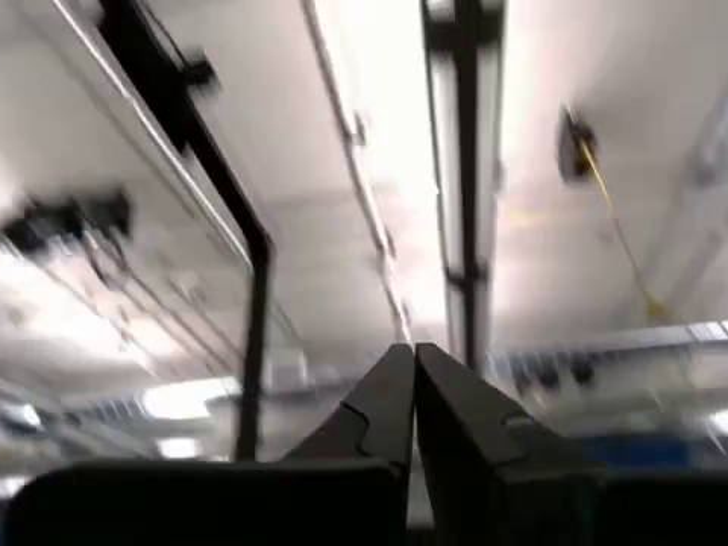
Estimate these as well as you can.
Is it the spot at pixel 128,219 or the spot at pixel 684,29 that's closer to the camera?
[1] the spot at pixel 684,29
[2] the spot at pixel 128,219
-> 1
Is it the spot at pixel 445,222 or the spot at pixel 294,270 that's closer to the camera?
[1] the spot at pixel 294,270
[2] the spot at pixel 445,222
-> 2
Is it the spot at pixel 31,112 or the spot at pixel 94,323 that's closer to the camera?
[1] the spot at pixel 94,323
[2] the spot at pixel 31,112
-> 2
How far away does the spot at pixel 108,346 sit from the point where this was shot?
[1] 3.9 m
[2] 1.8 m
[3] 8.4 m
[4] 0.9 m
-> 1
